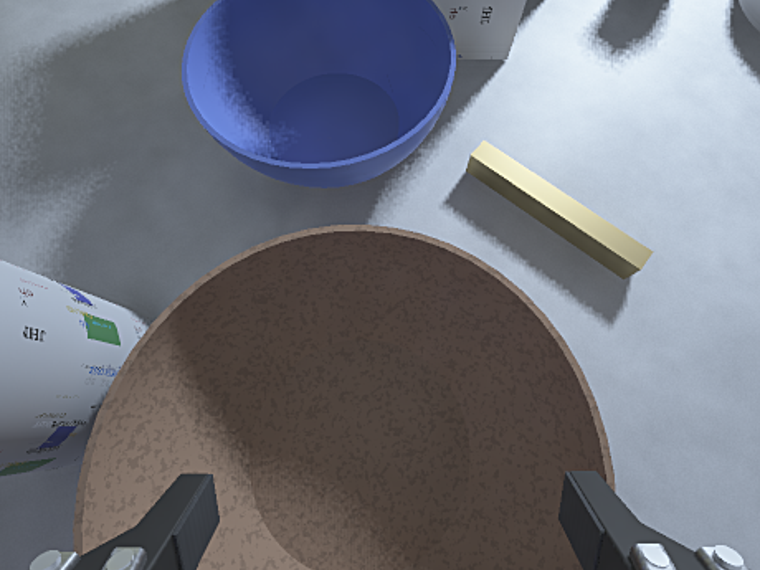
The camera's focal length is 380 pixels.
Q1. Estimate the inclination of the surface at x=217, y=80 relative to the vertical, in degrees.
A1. 23

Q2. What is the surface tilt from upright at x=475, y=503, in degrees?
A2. 55

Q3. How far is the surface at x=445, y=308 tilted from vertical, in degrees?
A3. 41

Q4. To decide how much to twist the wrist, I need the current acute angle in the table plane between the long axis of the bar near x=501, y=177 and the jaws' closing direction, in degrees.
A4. 41

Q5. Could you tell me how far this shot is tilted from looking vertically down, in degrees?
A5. 19

